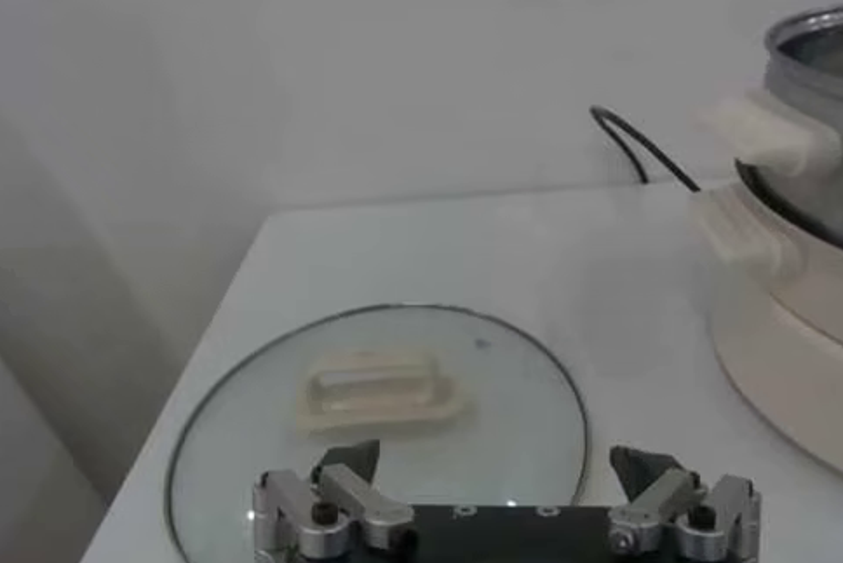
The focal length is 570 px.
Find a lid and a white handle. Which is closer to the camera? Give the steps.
Lid: at (422, 377), depth ≈ 37.4 cm
White handle: at (782, 140), depth ≈ 28.4 cm
Depths: 28.4 < 37.4
Closer to the camera: white handle
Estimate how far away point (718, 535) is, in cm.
14.6
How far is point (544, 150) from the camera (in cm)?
66.4
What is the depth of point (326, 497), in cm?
17.4
